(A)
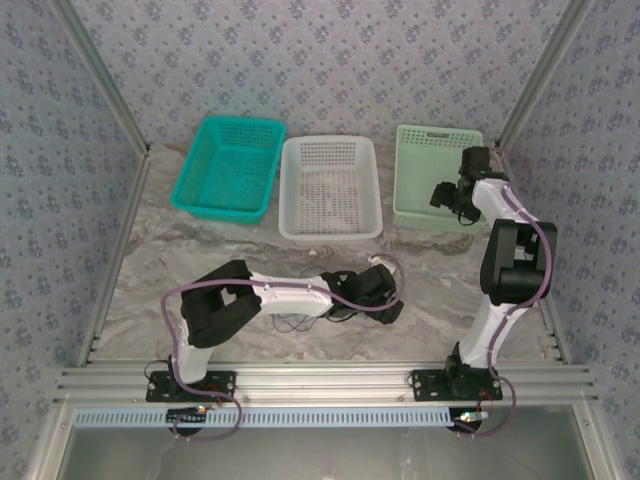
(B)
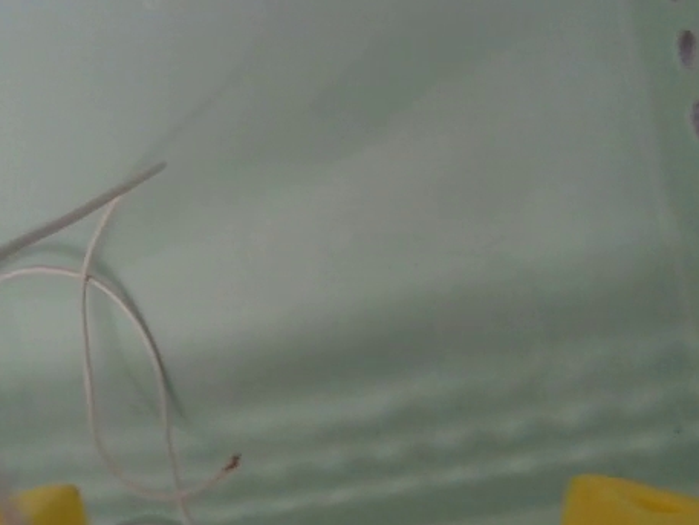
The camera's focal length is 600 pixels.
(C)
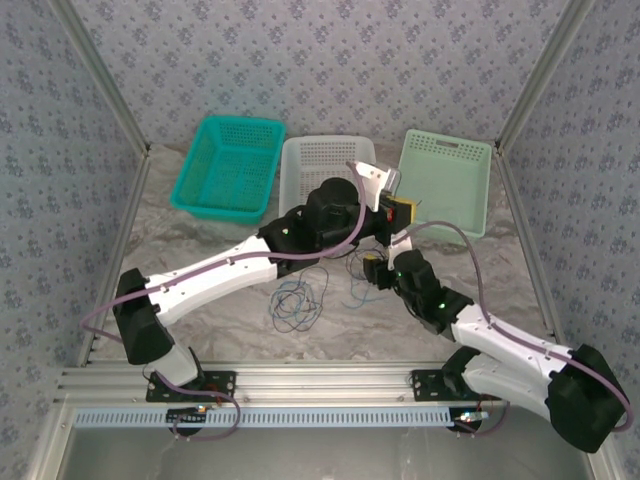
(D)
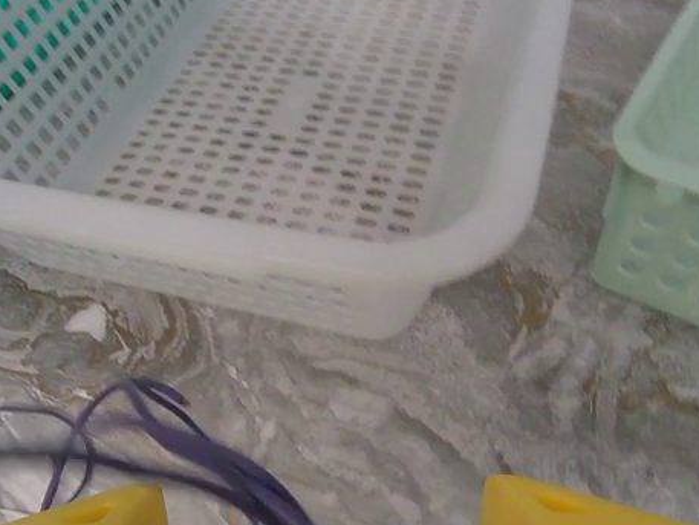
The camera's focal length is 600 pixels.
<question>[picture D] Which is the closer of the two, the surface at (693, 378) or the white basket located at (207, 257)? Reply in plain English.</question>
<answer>The white basket located at (207, 257) is closest.</answer>
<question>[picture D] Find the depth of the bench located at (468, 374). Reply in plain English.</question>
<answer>The camera is 0.241 meters from the bench located at (468, 374).</answer>
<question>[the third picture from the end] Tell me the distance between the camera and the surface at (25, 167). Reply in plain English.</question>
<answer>The depth is 0.162 meters.</answer>
